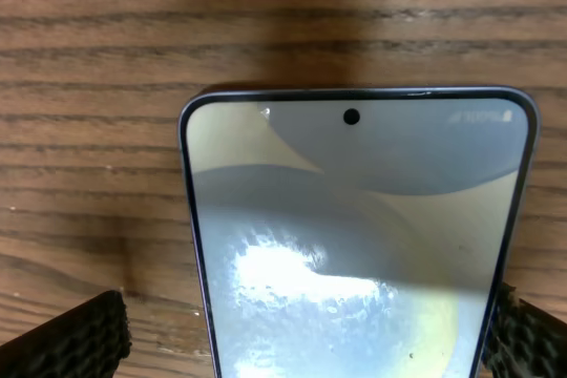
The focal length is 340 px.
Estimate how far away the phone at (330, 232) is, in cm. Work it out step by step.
True span ≈ 8.0 cm
Edges: (193, 232), (511, 232)
Span in pixels = 511 - 193 = 318 px
Depth = focal length · true span / span in pixels = 340 · 8.0 / 318 = 8.6 cm
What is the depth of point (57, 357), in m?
0.068
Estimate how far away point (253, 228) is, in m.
0.086
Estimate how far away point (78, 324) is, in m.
0.074
